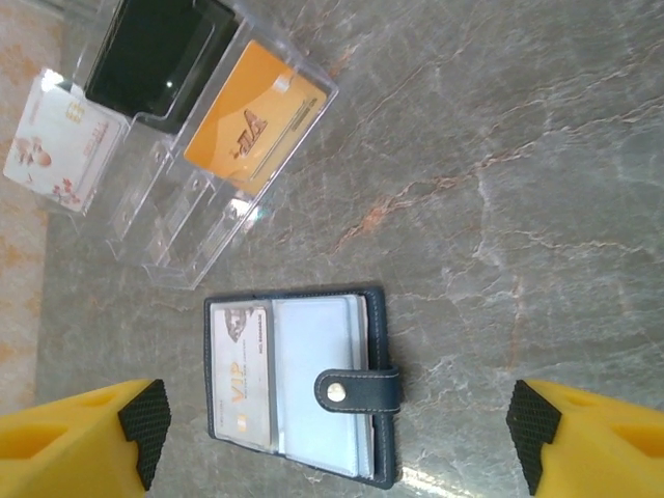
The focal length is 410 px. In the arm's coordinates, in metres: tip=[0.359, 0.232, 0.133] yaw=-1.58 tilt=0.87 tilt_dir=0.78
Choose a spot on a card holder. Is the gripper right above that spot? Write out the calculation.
Card holder: at (335, 394)
Going straight down, the gripper lands at: (501, 345)
Gap right in the image ≈ -0.072 m
Gap up in the image ≈ -0.027 m
Image right, in the arm's axes = (cos(yaw), sin(yaw)) = (cos(-1.58), sin(-1.58)) = (-0.009, -1.000)
Image up, in the arm's axes = (-sin(yaw), cos(yaw)) = (1.000, -0.009)
Move = gap right × image right + gap up × image up = -0.072 × (-0.009, -1.000) + (-0.027) × (1.000, -0.009) = (-0.026, 0.072) m
New position = tip + move = (0.359, 0.232) + (-0.026, 0.072) = (0.333, 0.304) m
Distance to move = √((-0.026)² + 0.072²) = 0.077 m
Lined up (within 0.02 m)? 0.077 ≥ 0.02, so no
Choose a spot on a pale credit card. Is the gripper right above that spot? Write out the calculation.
Pale credit card: at (241, 378)
Going straight down, the gripper lands at: (501, 345)
Gap right in the image ≈ -0.168 m
Gap up in the image ≈ -0.035 m
Image right, in the arm's axes = (cos(yaw), sin(yaw)) = (cos(-1.58), sin(-1.58)) = (-0.009, -1.000)
Image up, in the arm's axes = (-sin(yaw), cos(yaw)) = (1.000, -0.009)
Move = gap right × image right + gap up × image up = -0.168 × (-0.009, -1.000) + (-0.035) × (1.000, -0.009) = (-0.033, 0.168) m
New position = tip + move = (0.359, 0.232) + (-0.033, 0.168) = (0.326, 0.400) m
Distance to move = √((-0.033)² + 0.168²) = 0.171 m
Lined up (within 0.02 m)? 0.171 ≥ 0.02, so no
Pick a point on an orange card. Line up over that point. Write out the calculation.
Orange card: at (266, 106)
Going straight down, the gripper lands at: (501, 345)
Gap right in the image ≈ -0.122 m
Gap up in the image ≈ 0.136 m
Image right, in the arm's axes = (cos(yaw), sin(yaw)) = (cos(-1.58), sin(-1.58)) = (-0.009, -1.000)
Image up, in the arm's axes = (-sin(yaw), cos(yaw)) = (1.000, -0.009)
Move = gap right × image right + gap up × image up = -0.122 × (-0.009, -1.000) + 0.136 × (1.000, -0.009) = (0.137, 0.121) m
New position = tip + move = (0.359, 0.232) + (0.137, 0.121) = (0.496, 0.353) m
Distance to move = √(0.137² + 0.121²) = 0.183 m
Lined up before moving (within 0.02 m)? 0.183 ≥ 0.02, so no
